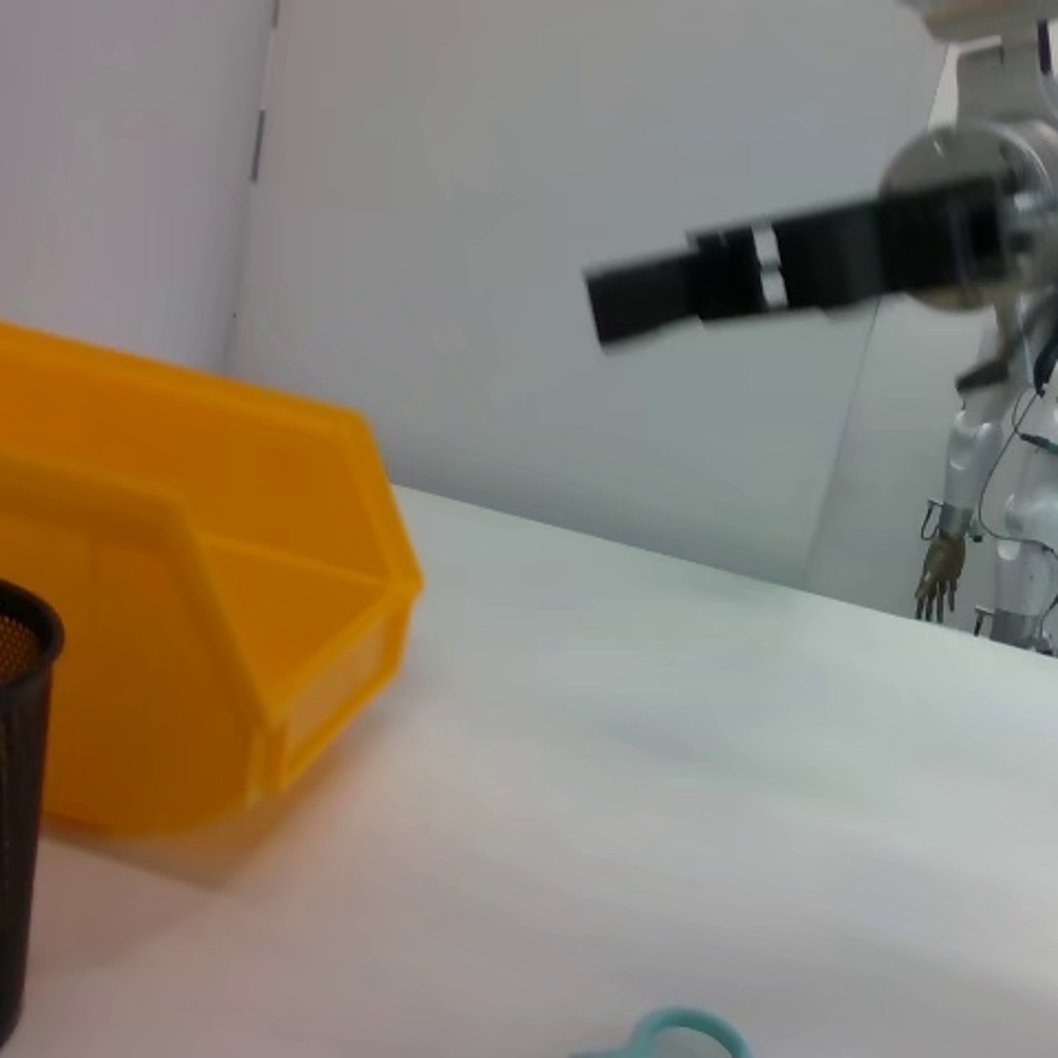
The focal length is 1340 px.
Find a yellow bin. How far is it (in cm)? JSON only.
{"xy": [197, 598], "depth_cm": 38.3}
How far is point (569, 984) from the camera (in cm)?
40.3
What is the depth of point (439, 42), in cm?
80.5
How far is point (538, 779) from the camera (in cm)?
51.9
